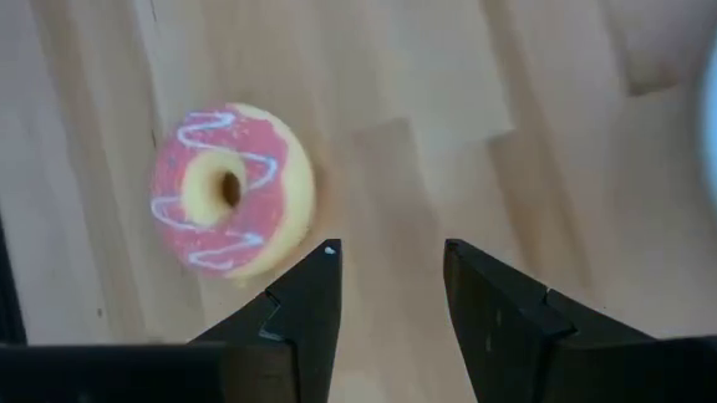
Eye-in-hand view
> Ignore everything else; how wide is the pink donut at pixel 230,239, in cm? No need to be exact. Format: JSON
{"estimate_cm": 8}
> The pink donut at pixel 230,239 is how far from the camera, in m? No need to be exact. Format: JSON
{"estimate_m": 0.18}
